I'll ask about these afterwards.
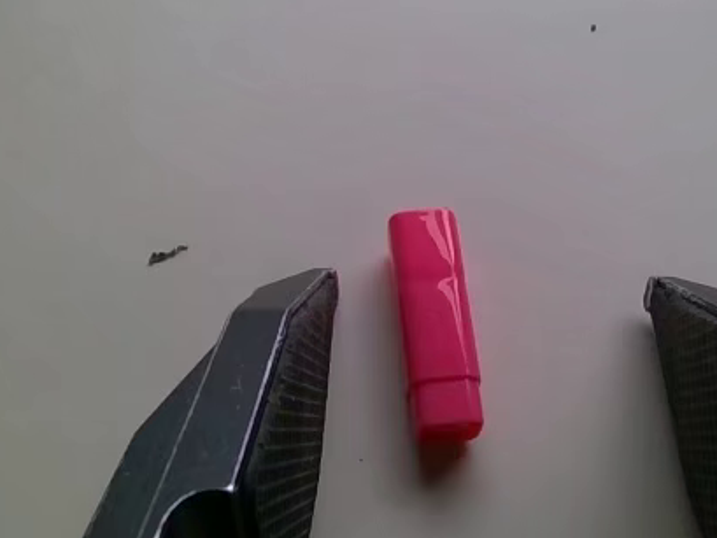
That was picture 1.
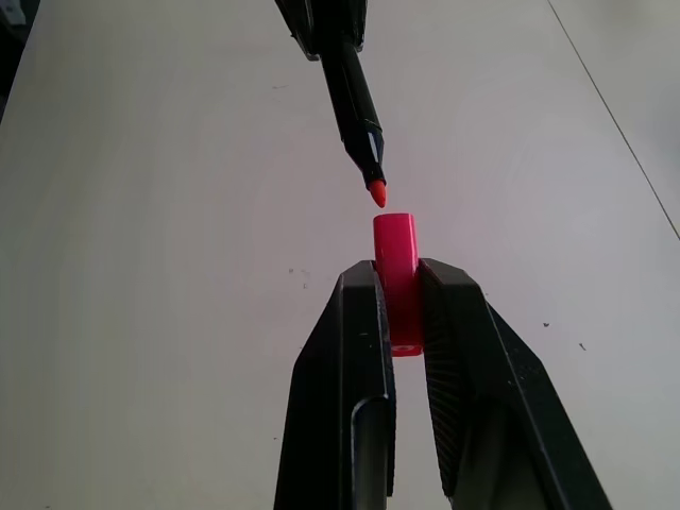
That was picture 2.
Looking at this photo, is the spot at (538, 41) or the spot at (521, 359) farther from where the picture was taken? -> spot at (538, 41)
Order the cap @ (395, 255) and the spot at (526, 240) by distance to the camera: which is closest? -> cap @ (395, 255)
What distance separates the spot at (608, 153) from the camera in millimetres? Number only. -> 286
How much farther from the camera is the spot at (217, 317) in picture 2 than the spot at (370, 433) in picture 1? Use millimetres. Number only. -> 84
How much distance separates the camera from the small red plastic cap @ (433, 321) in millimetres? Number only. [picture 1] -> 92
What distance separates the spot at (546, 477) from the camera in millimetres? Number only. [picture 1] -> 93
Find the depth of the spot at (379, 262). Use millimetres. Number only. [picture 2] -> 98
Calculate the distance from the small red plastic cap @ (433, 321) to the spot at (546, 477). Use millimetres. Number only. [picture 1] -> 27
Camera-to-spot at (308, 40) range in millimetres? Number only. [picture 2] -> 139
